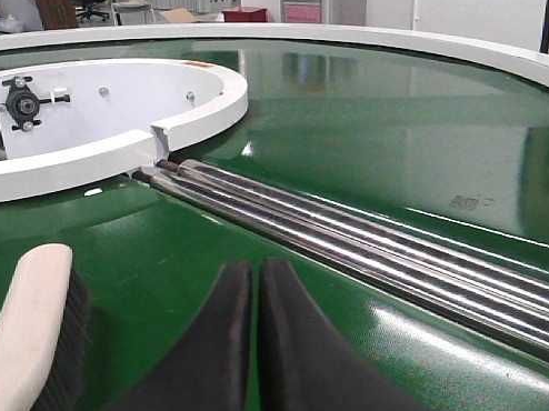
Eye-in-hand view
How far does the broom at (21, 342) lie from the point of view of this shot?
=> ~29.2 centimeters
What's the distance from my viewpoint to the spot at pixel (67, 142)?
=> ~111.6 centimeters
Estimate depth: the spot at pixel (406, 282).
=> ~42.8 centimeters
Tell me the distance from the viewpoint to the spot at pixel (21, 8).
=> ~199.5 centimeters
Report the depth value at the spot at pixel (129, 216).
=> ~54.2 centimeters
Please report the distance between the lens and the spot at pixel (246, 198).
=> ~57.7 centimeters
